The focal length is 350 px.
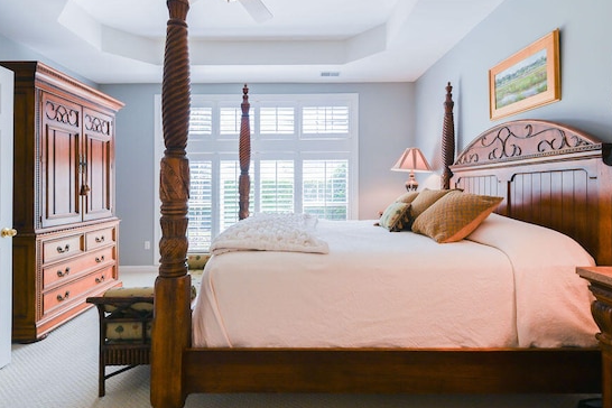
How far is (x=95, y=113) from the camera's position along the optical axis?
11.3ft

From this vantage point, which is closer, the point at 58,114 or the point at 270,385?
the point at 270,385

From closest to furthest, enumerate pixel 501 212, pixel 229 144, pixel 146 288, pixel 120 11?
1. pixel 146 288
2. pixel 501 212
3. pixel 120 11
4. pixel 229 144

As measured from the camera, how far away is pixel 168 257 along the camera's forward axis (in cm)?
152

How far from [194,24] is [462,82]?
286 cm

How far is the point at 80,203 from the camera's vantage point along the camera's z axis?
318 cm

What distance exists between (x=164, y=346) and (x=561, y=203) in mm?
2253

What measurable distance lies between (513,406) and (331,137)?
11.9 ft

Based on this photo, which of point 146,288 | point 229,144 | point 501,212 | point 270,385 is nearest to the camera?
point 270,385

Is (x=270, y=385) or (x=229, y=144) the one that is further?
(x=229, y=144)

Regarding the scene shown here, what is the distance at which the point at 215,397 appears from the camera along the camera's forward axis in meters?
1.96

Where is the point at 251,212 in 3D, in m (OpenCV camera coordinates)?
(-0.79, 0.12, 4.99)

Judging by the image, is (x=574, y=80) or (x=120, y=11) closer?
(x=574, y=80)

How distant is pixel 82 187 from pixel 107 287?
44.5 inches

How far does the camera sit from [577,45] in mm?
2053

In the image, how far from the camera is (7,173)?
2.25m

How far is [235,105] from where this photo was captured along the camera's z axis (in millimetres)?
4782

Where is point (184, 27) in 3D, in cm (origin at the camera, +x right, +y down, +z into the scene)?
(-54, -78, 148)

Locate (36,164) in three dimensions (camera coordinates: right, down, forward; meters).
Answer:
(-2.12, -0.31, 2.63)

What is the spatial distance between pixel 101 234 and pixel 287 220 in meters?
2.25

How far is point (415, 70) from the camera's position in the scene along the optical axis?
4352mm

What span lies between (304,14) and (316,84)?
4.57ft

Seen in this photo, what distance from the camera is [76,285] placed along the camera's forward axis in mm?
3150
